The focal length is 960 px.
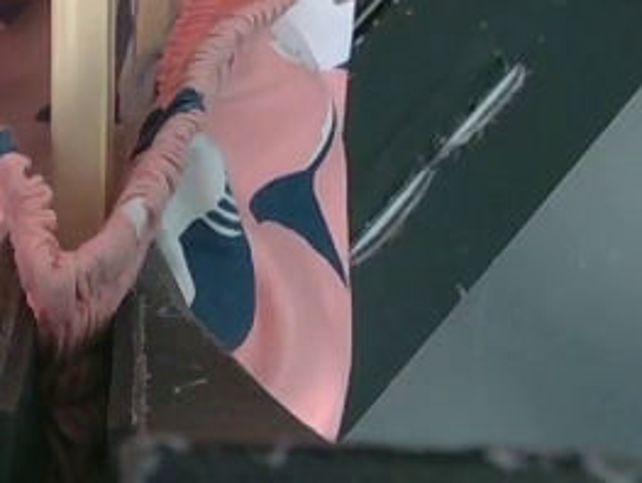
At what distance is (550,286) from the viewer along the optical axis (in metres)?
0.467

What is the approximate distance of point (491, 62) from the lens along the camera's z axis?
43.9cm

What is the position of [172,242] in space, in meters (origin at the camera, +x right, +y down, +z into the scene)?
(-0.024, 0.000, 0.155)

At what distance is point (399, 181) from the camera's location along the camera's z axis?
0.432m

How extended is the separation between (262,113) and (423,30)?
246 millimetres

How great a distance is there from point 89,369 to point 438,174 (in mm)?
357

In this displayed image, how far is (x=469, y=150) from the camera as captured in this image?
44.2 cm

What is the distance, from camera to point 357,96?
0.421 meters

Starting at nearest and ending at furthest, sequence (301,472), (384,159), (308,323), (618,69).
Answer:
(301,472), (308,323), (384,159), (618,69)

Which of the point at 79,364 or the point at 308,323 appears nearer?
the point at 79,364

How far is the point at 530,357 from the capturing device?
469 mm

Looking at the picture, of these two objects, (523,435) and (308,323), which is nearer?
(308,323)

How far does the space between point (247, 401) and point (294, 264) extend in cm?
12.0

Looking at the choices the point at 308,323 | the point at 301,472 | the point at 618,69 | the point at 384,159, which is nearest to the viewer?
the point at 301,472

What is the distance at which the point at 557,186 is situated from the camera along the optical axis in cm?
46.0

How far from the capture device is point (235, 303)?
18.0cm

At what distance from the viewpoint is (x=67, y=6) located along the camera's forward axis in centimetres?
10.9

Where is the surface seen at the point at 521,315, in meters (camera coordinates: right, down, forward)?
(0.088, 0.032, 0.464)

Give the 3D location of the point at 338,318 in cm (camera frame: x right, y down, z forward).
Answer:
(0.3, 1.7, 21.7)

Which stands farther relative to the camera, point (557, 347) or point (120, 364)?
point (557, 347)

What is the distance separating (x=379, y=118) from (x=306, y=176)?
0.223 m

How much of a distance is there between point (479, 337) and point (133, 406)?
386 millimetres

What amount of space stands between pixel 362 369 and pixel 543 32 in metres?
0.170
